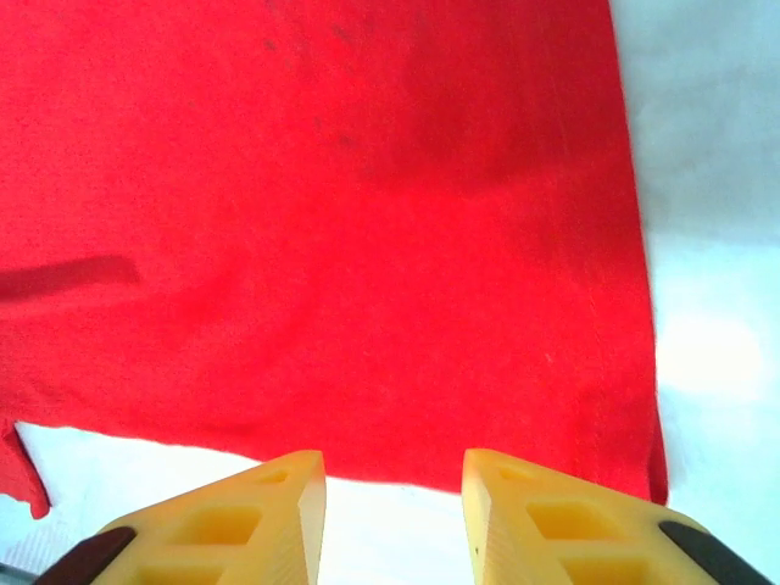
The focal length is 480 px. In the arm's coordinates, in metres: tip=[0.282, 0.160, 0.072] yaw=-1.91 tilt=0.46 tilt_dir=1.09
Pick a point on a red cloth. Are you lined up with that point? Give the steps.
Red cloth: at (334, 226)
Going straight down, the gripper lands at: (481, 337)
Error right in the picture ≈ -0.048 m
Error up in the picture ≈ 0.031 m
Picture right, in the arm's axes = (cos(yaw), sin(yaw)) = (cos(-1.91), sin(-1.91)) = (-0.333, -0.943)
Picture up, in the arm's axes = (-sin(yaw), cos(yaw)) = (0.943, -0.333)
Move = error right × picture right + error up × picture up = -0.048 × (-0.333, -0.943) + 0.031 × (0.943, -0.333) = (0.045, 0.035) m
New position = tip + move = (0.282, 0.160) + (0.045, 0.035) = (0.327, 0.195) m
Length of the move = √(0.045² + 0.035²) = 0.057 m
Lined up (within 0.02 m)? 0.057 ≥ 0.02, so no
